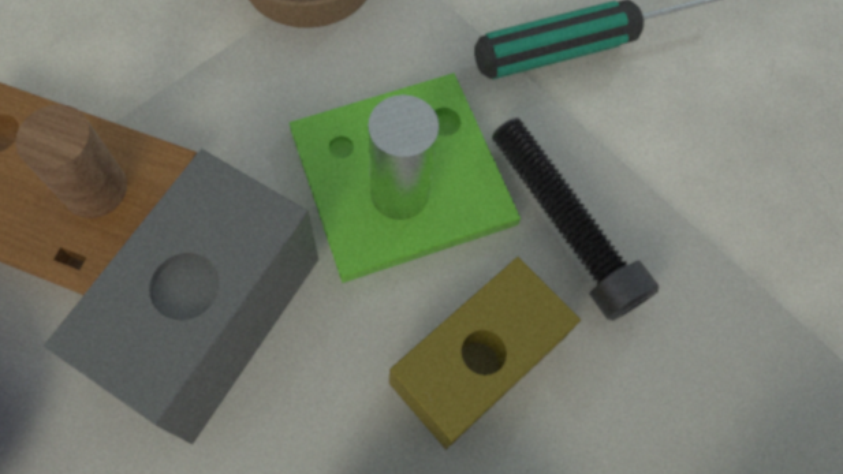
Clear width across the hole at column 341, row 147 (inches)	0.4
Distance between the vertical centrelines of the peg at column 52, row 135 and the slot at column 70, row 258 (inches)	1.3
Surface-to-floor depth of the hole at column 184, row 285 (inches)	0.2
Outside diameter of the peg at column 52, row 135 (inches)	1.1
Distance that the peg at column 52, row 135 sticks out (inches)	1.9
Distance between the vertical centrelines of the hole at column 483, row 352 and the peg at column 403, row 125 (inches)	3.1
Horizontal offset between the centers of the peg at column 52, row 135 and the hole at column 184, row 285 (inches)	3.0
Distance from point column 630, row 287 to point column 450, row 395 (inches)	3.3
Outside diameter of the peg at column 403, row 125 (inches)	1.0
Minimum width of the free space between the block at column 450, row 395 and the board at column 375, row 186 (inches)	0.8
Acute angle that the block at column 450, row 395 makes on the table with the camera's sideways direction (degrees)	42
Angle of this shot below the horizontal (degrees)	69
